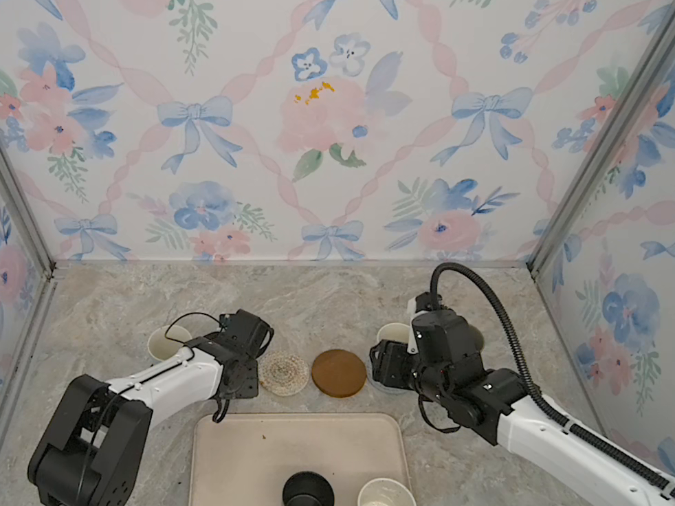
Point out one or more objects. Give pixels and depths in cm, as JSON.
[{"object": "cream white mug", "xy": [390, 332], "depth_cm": 110.7}, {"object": "blue mug", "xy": [173, 337], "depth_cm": 71.3}, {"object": "black mug", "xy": [307, 502], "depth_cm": 85.9}, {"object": "brown wooden round coaster", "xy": [339, 372], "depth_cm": 104.2}, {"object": "beige tray", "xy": [240, 463], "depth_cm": 93.1}, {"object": "multicolour woven coaster", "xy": [284, 375], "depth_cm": 102.6}]
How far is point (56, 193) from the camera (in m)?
1.105
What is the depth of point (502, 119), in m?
0.984
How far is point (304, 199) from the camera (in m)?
1.125
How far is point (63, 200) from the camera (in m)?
1.124
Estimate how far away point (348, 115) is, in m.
0.983
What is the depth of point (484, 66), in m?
0.915
